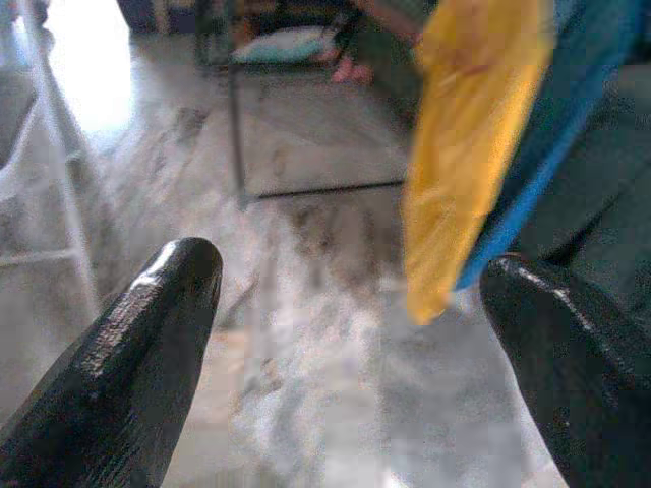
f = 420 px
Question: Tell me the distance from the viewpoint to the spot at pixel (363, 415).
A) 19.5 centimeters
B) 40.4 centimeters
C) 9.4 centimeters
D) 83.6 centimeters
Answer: D)

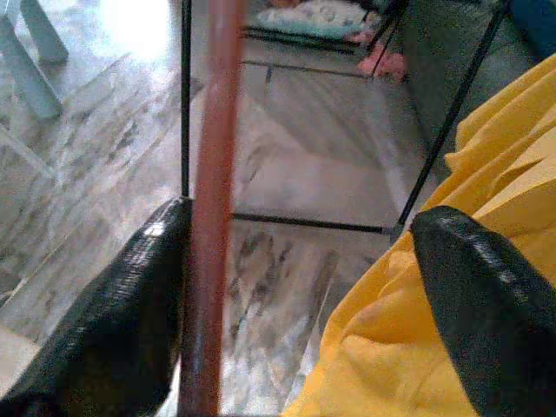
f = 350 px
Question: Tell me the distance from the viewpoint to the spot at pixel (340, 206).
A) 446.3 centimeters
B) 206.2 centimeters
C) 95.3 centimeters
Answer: C)

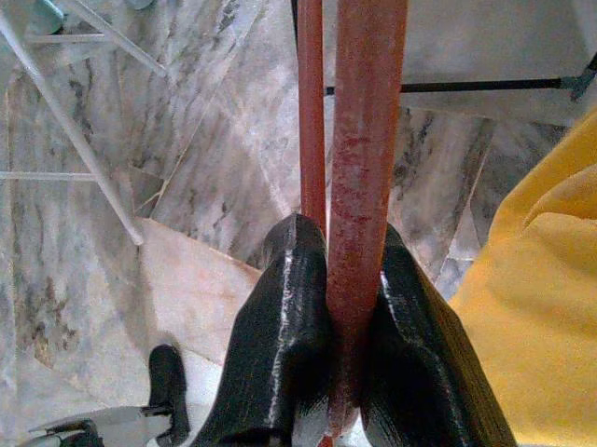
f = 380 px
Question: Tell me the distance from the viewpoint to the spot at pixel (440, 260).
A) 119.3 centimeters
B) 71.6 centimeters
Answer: B)

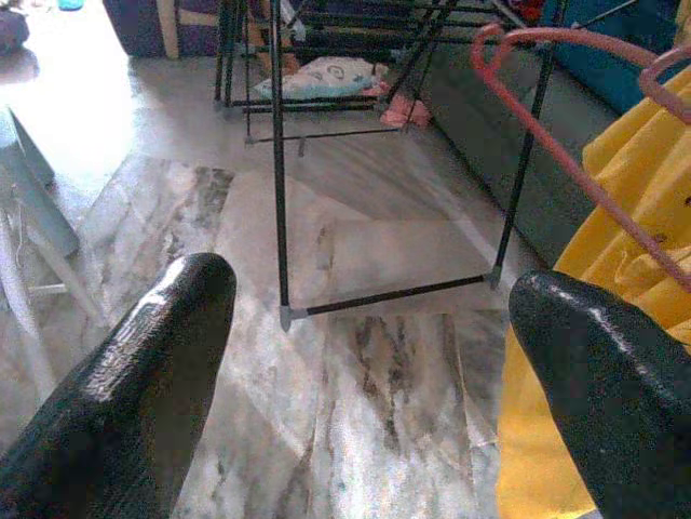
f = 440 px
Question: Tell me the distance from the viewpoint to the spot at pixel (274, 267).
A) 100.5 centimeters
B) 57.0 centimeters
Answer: A)

